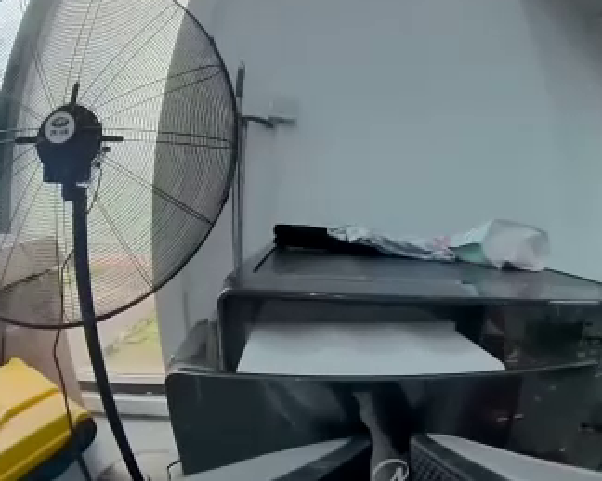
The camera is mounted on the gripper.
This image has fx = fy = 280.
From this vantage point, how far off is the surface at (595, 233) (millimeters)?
1060 mm
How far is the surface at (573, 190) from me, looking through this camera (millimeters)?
1020 mm
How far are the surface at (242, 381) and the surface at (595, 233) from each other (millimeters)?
1945 mm
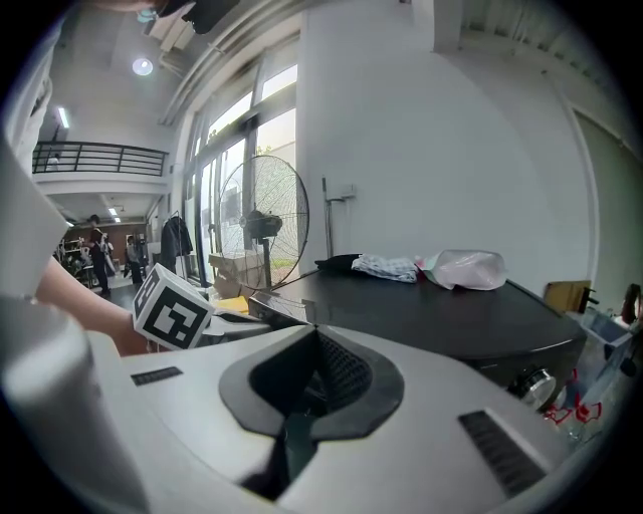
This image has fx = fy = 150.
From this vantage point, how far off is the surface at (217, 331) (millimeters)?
152 mm
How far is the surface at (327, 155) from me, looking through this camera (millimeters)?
913 mm
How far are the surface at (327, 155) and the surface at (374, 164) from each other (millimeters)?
324 mm
